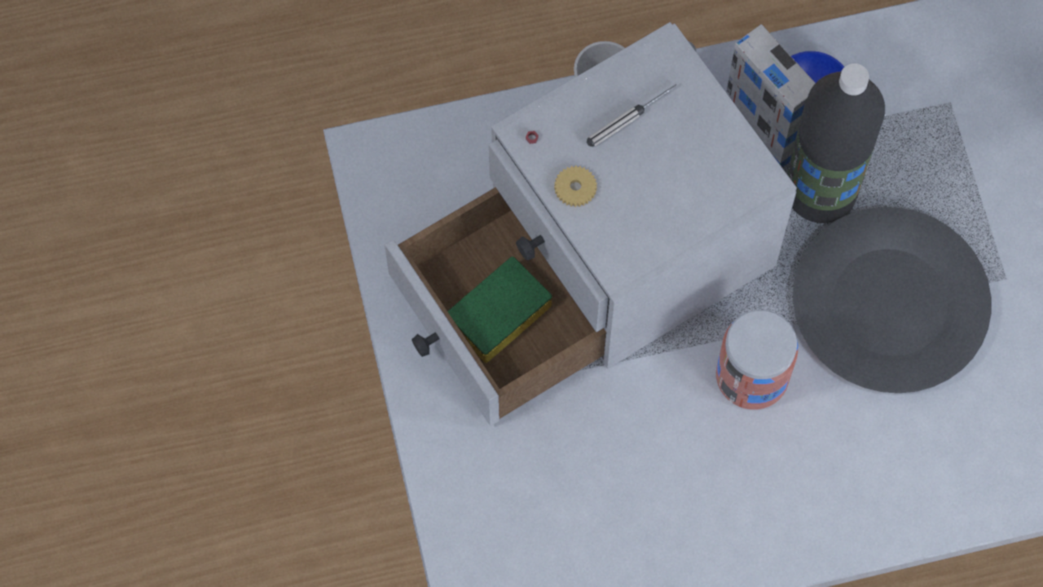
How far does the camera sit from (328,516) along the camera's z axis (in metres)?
3.51

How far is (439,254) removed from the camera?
9.244 ft

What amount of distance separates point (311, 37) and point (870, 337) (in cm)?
132.8

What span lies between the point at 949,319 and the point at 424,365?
61.9 centimetres

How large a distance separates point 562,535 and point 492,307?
27.5cm

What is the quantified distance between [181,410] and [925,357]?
1.27 metres

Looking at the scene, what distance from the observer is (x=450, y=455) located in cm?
274.2

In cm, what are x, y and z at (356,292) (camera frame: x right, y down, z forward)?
(-25.2, -0.2, 363.7)

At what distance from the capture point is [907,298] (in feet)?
9.20

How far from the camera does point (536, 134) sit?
2.63 m

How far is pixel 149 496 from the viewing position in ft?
11.56

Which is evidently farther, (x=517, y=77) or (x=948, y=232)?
(x=517, y=77)

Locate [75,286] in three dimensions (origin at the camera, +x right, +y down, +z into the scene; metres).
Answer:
(-0.682, -0.011, 3.640)

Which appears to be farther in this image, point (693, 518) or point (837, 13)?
point (837, 13)

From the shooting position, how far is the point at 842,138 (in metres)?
2.62

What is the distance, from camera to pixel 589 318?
2664 millimetres
